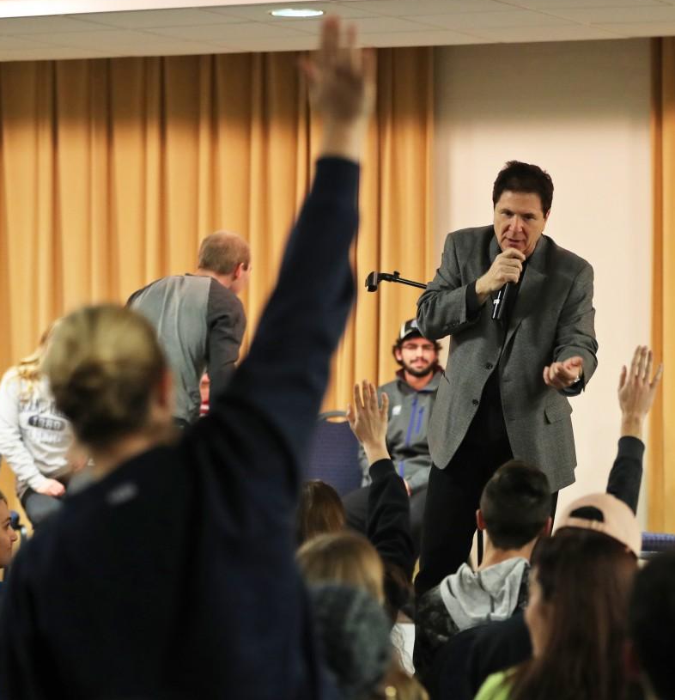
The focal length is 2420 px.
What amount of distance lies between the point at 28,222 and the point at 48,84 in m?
0.80

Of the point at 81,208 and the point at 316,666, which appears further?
the point at 81,208

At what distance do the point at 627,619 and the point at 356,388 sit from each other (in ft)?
9.11

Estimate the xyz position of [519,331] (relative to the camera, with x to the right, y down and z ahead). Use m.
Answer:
(0.50, -0.05, 6.68)

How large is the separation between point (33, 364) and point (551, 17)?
9.12 feet

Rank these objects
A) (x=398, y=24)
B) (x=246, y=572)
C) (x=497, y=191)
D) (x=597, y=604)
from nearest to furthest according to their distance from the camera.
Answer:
(x=246, y=572) < (x=597, y=604) < (x=497, y=191) < (x=398, y=24)

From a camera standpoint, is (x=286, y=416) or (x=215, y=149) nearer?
(x=286, y=416)

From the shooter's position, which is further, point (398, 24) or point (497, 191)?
point (398, 24)

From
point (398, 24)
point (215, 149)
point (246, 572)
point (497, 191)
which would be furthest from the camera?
point (215, 149)

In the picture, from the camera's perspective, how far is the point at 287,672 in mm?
2402

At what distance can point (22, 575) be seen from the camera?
2434mm

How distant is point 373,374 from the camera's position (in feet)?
42.5

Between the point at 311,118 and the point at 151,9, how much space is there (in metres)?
2.66

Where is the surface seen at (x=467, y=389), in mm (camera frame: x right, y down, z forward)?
(357, 108, 6626)

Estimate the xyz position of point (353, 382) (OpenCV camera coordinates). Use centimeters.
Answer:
(8, 17, 1283)

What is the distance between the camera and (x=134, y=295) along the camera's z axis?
8.71 metres

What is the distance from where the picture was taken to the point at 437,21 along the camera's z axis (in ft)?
35.6

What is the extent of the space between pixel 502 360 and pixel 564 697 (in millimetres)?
3126

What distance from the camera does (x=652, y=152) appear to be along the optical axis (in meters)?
12.3

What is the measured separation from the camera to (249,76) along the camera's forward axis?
13160mm

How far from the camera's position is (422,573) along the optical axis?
257 inches

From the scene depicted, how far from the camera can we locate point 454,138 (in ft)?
42.4

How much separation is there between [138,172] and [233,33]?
2201 mm
